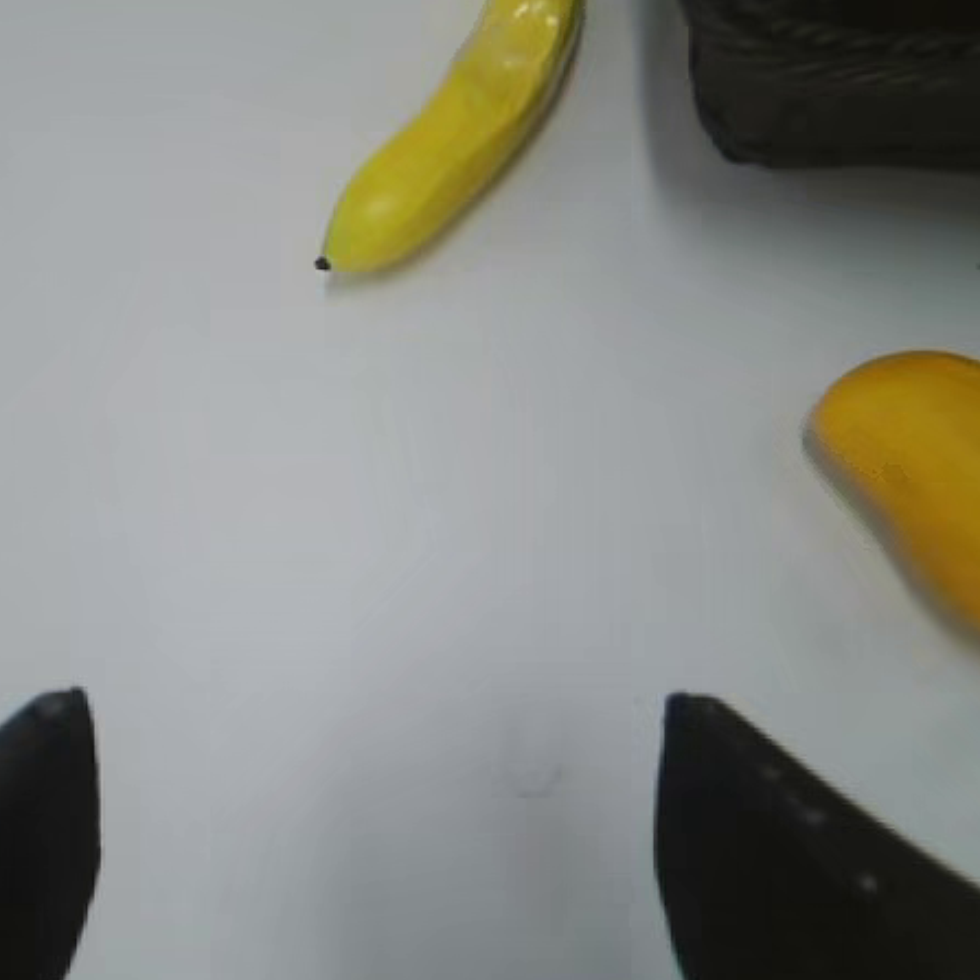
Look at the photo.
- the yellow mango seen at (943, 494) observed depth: 32.0 cm.
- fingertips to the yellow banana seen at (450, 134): 28.4 cm.
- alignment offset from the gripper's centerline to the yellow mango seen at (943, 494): 16.9 cm right, 4.2 cm down.
